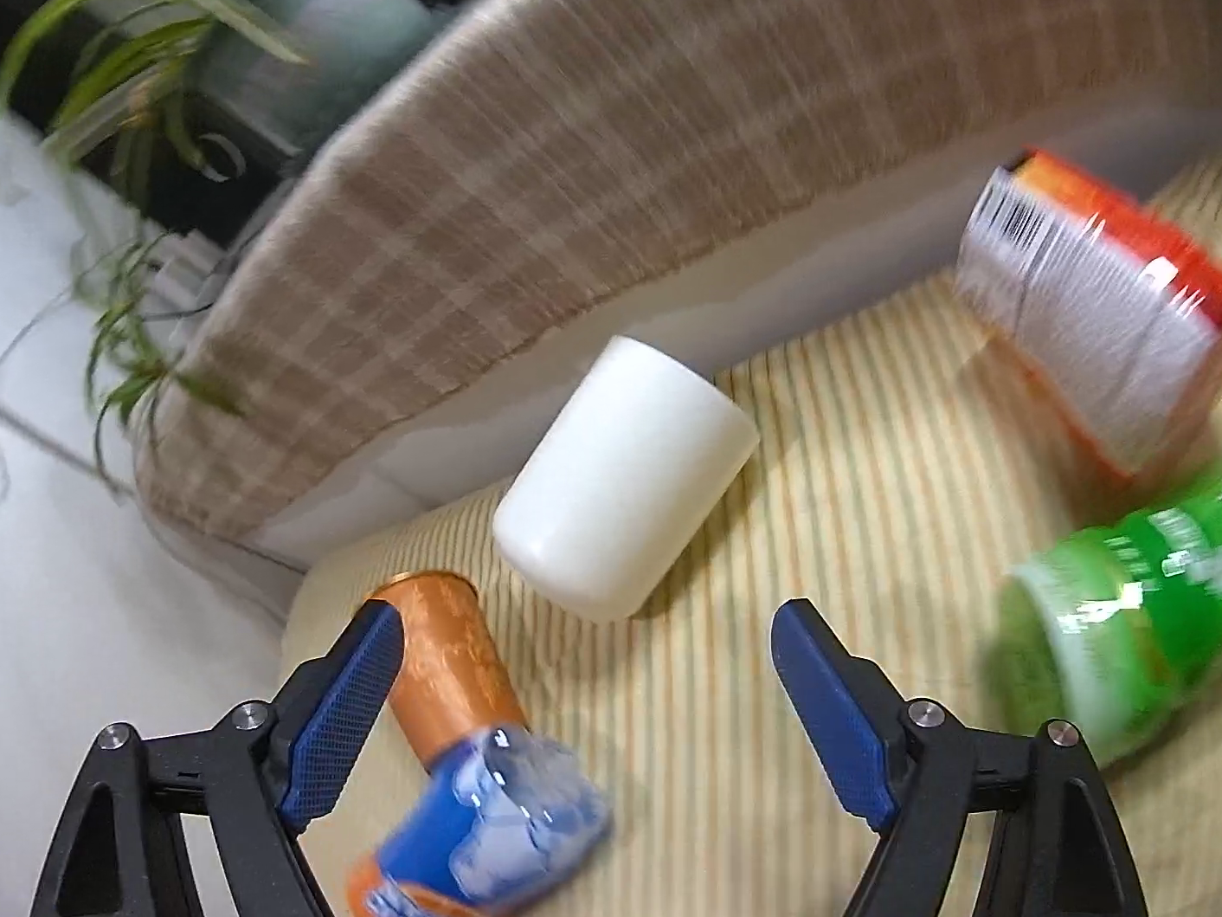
[request] From the camera's view, which of left or right makes the statement 'the orange cup @ (451, 692) lies to the ___ of the white cup @ (648, 445)' untrue?
[reply] right
[request] Shove the orange cup @ (451, 692) away from the white cup @ (648, 445): does it go left or right in this picture?
[reply] left
[request] If you index the photo as a matrix with rows counted from the top, does the orange cup @ (451, 692) sit in a later row than the white cup @ (648, 445)?
[reply] yes
